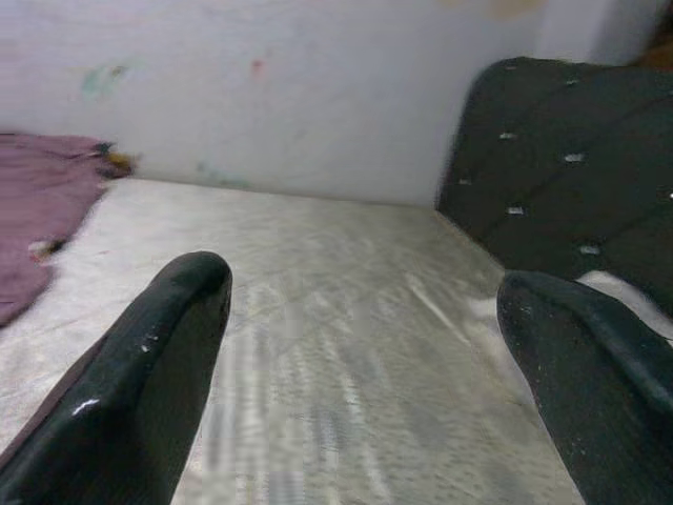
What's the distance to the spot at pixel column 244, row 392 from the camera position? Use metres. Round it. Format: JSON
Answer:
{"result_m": 0.61}
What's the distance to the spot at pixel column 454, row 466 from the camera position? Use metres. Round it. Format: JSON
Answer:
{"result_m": 0.57}
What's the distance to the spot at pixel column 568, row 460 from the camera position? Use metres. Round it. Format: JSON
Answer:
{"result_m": 0.08}
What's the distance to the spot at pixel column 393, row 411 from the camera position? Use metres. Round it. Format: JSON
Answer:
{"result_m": 0.64}
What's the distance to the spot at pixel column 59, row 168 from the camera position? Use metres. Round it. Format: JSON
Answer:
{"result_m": 1.14}
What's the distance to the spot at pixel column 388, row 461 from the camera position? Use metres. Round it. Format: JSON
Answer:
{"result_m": 0.56}
